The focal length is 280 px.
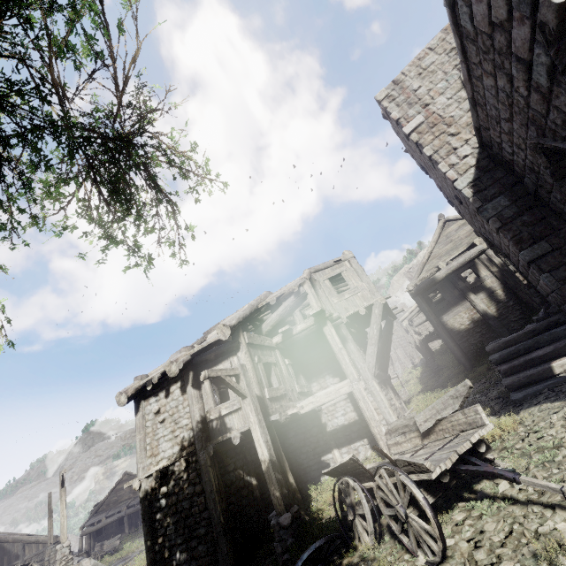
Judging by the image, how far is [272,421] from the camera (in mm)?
8609

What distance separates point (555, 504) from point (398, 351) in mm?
36828

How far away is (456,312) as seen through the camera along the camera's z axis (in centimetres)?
1803

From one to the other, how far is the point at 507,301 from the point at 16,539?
45.2 m

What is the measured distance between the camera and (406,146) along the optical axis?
13516mm

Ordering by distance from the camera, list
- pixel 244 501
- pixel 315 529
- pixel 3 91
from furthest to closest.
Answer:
pixel 244 501, pixel 315 529, pixel 3 91

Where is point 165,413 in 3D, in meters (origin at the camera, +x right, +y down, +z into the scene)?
(-4.19, 4.66, 10.12)

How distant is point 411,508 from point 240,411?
593cm

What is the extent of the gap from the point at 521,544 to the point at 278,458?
582cm

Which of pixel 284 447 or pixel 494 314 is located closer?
pixel 284 447

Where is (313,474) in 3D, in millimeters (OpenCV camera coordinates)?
(1272, 7981, 11797)

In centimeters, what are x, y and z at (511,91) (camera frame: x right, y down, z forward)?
(421, -352, 521)

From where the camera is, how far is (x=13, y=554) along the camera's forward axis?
2564cm

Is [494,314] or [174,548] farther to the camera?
[494,314]

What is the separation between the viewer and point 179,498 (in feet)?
28.8

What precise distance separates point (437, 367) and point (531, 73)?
22.3m

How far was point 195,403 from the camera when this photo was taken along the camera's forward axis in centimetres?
951

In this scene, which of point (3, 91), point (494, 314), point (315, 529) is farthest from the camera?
point (494, 314)

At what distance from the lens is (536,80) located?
14.5 ft

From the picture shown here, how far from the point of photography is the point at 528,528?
3.36 m

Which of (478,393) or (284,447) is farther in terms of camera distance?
(284,447)

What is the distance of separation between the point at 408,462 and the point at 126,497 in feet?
143

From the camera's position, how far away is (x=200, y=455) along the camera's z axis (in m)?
8.80
